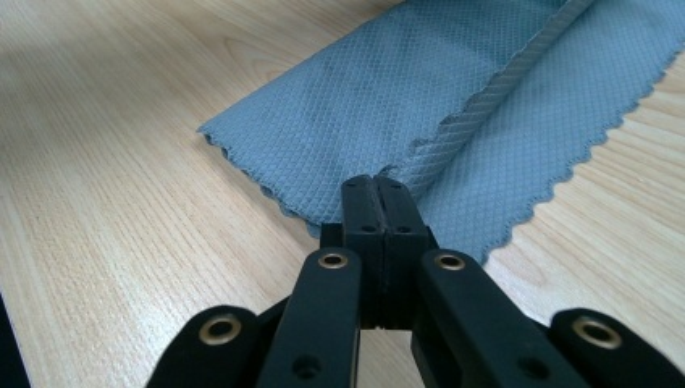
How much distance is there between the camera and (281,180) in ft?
0.399

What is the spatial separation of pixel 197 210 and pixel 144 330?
45mm

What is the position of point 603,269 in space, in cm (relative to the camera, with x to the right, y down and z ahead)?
(8.5, 2.4, 11.3)

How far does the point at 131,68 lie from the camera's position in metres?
0.195

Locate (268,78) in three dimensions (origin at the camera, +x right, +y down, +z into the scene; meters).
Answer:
(-0.038, -0.059, 0.181)

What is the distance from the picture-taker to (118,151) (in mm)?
158

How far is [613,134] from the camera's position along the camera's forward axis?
0.474 feet

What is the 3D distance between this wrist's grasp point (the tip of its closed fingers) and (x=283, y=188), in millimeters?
31

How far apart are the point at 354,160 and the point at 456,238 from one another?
4.8 cm

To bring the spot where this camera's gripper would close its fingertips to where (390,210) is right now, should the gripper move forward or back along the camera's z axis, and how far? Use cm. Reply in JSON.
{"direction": "back", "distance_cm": 2.6}

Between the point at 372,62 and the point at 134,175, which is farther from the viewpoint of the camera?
the point at 372,62

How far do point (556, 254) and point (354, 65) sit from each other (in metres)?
0.120

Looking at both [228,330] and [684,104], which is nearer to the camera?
[228,330]

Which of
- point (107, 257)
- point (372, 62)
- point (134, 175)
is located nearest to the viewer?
point (107, 257)

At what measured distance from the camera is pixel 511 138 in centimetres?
14.1

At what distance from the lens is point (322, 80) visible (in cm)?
16.6

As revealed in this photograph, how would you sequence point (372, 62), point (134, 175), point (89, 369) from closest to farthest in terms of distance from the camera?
point (89, 369), point (134, 175), point (372, 62)

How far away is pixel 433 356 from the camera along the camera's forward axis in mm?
67

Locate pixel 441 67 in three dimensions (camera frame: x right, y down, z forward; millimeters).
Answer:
(50, -63, 174)

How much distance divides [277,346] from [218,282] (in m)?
0.076

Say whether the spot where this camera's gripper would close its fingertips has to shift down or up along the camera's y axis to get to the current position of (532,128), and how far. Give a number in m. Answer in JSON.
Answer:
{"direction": "up", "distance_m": 0.034}

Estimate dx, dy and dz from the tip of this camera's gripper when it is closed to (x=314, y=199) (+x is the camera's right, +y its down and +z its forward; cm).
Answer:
(-1.8, -0.5, 0.2)

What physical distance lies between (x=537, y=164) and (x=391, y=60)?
8.5 centimetres

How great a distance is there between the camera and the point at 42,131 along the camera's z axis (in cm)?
16.9

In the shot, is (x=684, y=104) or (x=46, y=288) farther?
(x=684, y=104)

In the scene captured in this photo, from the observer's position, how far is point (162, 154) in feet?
0.510

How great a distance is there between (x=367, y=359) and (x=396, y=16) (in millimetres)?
177
